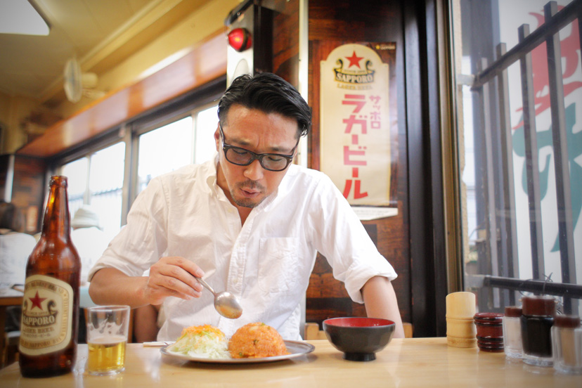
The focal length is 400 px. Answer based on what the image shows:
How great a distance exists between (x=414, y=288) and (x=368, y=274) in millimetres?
921

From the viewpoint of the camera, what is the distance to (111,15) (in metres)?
3.79

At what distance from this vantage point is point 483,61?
2.16 meters

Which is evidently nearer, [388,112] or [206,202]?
[206,202]

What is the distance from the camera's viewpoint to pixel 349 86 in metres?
2.24

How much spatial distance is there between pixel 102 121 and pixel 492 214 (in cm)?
475

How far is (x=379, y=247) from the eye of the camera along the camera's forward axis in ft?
7.06

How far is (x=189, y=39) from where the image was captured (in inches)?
130

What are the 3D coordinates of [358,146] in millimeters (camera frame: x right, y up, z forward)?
(368, 260, 2209)

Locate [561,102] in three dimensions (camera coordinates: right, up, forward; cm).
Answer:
(107, 36, 159)

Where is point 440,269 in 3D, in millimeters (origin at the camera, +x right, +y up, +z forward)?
(789, -399, 2127)

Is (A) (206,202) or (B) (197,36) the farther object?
(B) (197,36)

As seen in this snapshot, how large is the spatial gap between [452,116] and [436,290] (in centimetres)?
95

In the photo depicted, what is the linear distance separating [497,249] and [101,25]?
4.02 meters

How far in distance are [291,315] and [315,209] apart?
17.0 inches

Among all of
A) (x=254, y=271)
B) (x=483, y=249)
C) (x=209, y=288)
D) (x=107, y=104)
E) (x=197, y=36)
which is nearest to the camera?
(x=209, y=288)

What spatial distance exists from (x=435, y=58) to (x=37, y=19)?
3977 mm

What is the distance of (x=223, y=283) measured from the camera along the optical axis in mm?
1534

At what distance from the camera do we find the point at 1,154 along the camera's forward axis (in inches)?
231

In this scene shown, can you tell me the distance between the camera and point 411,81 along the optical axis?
2.27 metres

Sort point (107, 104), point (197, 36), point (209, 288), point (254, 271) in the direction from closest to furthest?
point (209, 288), point (254, 271), point (197, 36), point (107, 104)

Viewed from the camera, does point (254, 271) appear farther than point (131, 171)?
No

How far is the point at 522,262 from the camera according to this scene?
1.85 metres
